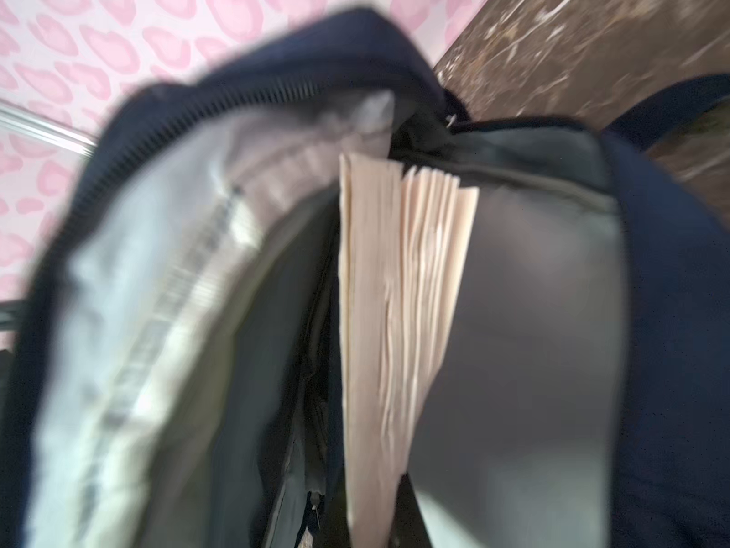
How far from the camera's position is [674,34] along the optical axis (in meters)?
0.17

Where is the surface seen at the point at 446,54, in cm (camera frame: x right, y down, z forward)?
(10.2, -25.6, 38.1)

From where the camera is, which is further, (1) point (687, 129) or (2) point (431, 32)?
(2) point (431, 32)

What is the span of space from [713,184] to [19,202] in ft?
3.01

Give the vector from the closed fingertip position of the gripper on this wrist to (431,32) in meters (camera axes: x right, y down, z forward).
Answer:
(0.087, -0.346, 0.307)

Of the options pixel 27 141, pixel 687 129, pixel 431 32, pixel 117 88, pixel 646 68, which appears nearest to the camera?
pixel 687 129

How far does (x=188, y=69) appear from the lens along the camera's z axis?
48.4 centimetres

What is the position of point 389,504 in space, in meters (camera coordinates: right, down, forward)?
(0.006, 0.049, 0.069)

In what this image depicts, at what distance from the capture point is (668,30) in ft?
0.56

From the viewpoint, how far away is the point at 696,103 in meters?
0.15

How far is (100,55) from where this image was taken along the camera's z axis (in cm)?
48.0

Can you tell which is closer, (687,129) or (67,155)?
(687,129)

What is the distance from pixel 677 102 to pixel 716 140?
27 millimetres

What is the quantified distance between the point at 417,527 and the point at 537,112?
270 mm

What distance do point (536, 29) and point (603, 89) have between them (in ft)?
0.35

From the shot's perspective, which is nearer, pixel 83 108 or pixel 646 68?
pixel 646 68

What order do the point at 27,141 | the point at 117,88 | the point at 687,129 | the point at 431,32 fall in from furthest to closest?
1. the point at 27,141
2. the point at 117,88
3. the point at 431,32
4. the point at 687,129

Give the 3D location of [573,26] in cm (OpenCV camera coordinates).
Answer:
(15.6, -17.3, 22.8)

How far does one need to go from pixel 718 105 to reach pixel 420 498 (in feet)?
0.78

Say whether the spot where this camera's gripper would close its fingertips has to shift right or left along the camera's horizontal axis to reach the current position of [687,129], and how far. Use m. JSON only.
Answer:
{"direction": "right", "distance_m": 0.162}

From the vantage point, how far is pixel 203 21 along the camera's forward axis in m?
0.42

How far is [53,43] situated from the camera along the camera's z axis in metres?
0.47

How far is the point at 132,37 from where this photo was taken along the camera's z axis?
451 millimetres

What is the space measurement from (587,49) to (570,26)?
0.03 metres

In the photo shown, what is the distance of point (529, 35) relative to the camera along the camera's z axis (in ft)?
0.87

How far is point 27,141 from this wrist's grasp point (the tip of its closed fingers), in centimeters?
87.7
